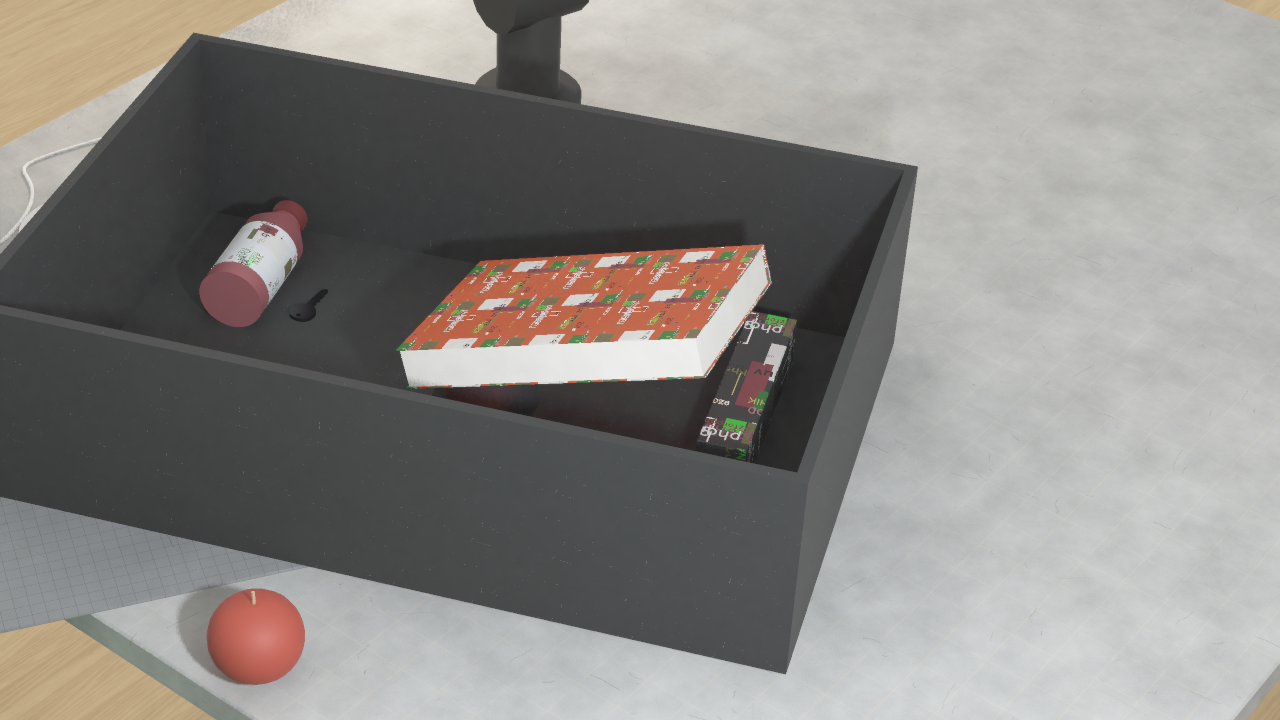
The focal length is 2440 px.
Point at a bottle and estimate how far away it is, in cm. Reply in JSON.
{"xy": [254, 265], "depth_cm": 193.6}
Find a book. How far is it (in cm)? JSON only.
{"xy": [588, 318], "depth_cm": 174.0}
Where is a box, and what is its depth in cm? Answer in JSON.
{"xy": [749, 389], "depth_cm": 184.6}
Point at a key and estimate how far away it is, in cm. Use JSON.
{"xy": [307, 308], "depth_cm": 197.1}
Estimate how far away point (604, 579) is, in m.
1.665
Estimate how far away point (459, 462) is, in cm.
163.9
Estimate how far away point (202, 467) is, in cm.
170.7
